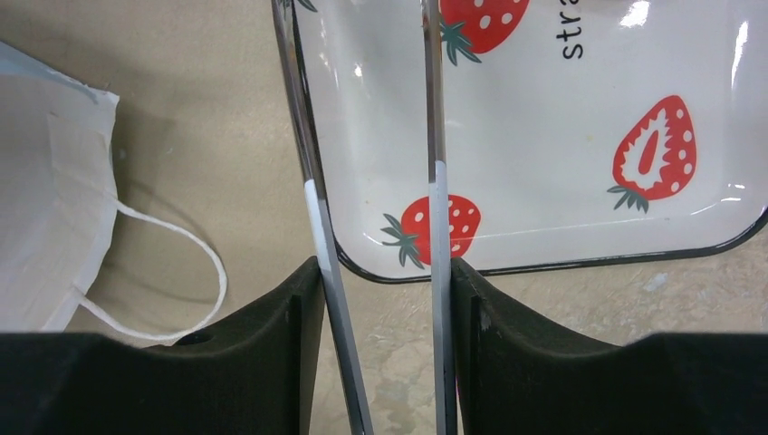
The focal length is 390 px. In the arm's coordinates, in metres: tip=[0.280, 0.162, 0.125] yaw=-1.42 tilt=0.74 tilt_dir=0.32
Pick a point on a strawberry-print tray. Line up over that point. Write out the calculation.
Strawberry-print tray: at (606, 101)
Spot straight below the gripper: (414, 219)
Error right in the picture ≈ 0.113 m
Error up in the picture ≈ 0.072 m
Picture right, in the arm's axes = (cos(yaw), sin(yaw)) = (cos(-1.42), sin(-1.42)) = (0.150, -0.989)
Picture up, in the arm's axes = (-sin(yaw), cos(yaw)) = (0.989, 0.150)
Move = error right × picture right + error up × picture up = 0.113 × (0.150, -0.989) + 0.072 × (0.989, 0.150) = (0.088, -0.101) m
Target = tip + move = (0.280, 0.162) + (0.088, -0.101) = (0.368, 0.061) m
Distance to move = √(0.088² + (-0.101)²) = 0.134 m
Lined up to begin with (within 0.02 m)? 0.134 ≥ 0.02, so no
